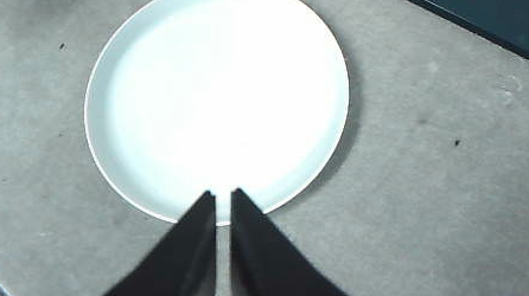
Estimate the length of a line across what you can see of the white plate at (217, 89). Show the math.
Actual size: about 18.6 cm
Edges: (87, 139), (345, 64)
Size in pixels = sqrt((345 - 87)^2 + (139 - 64)^2) = 269 px
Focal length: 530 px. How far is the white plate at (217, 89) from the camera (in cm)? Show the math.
Depth = focal length * actual size / size in pixels = 530 * 18.6 / 269 = 36.6 cm
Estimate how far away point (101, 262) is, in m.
0.354
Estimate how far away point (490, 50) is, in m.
0.368
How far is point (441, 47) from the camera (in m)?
0.375
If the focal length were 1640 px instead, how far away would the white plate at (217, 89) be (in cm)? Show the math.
Depth = focal length * actual size / size in pixels = 1640 * 18.6 / 269 = 113.4 cm
